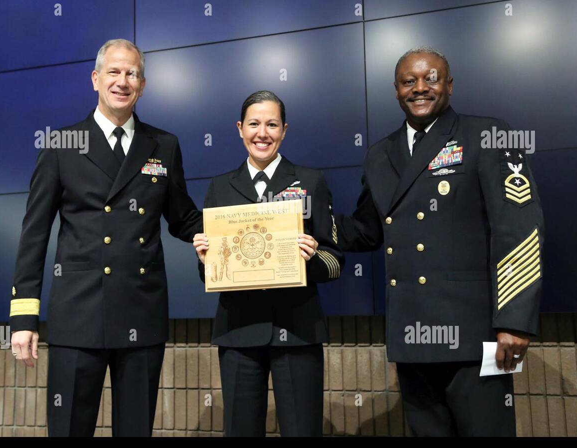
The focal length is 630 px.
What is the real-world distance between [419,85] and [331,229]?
2.29 feet

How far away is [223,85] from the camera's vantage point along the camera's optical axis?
4.07 metres

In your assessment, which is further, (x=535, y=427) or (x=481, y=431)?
(x=535, y=427)

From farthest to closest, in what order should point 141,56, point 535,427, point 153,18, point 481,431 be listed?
point 153,18, point 535,427, point 141,56, point 481,431

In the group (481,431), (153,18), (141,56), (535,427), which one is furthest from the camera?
(153,18)

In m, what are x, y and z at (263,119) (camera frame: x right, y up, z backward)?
(-0.11, 0.44, -2.64)

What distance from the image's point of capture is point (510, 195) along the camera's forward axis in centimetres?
236

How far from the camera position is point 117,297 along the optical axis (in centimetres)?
251

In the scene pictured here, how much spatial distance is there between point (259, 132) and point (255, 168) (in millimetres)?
160

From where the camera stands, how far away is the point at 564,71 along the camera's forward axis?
351cm

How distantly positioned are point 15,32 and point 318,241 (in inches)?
122

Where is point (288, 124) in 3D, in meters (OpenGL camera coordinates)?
(0.00, 0.63, -3.96)

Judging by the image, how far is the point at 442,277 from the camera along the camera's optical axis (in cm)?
243

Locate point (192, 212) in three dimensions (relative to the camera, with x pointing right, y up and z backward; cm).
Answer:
(-44, 5, -289)

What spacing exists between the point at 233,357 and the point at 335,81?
2037 millimetres

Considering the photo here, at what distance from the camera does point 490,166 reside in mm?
2418

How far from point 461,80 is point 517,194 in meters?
1.49

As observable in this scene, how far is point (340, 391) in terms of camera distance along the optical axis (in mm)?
3956

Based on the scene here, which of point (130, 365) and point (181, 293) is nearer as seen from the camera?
point (130, 365)

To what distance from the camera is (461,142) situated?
2.51 meters

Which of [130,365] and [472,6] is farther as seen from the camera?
[472,6]

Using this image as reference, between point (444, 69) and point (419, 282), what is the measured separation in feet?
2.89

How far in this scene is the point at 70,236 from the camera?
2579 millimetres
